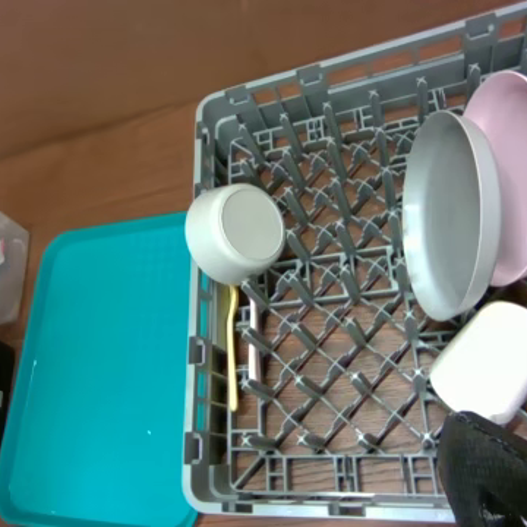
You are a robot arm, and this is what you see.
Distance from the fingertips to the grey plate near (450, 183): 0.420 metres.
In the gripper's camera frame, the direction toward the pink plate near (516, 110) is up.
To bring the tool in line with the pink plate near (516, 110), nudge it right.
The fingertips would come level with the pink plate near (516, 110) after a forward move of 0.347 metres.
